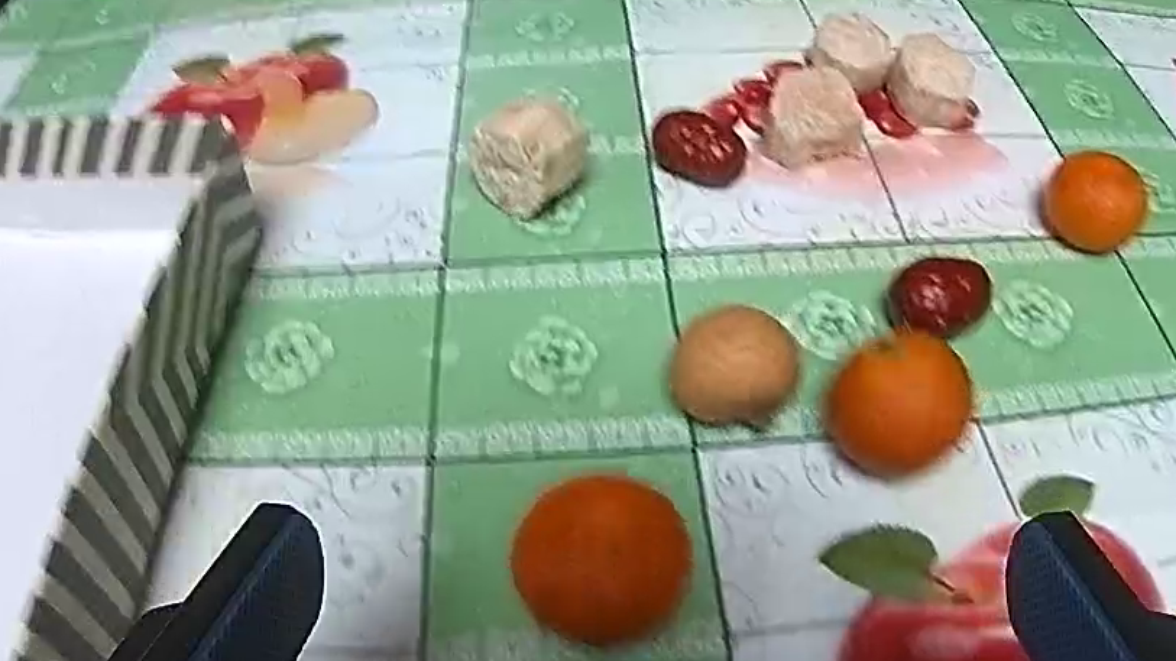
the orange at pixel (598, 566) is the destination; in depth from the camera, the red date at pixel (693, 148) goes closer
Considering only the image's vertical axis, the way the tan round fruit at pixel (734, 369) lies from the red date at pixel (693, 148) is down.
Shifting the tan round fruit at pixel (734, 369) onto where the orange at pixel (598, 566) is means going, along the camera's axes, 1.0 inches left, 1.2 inches down and 1.5 inches back.
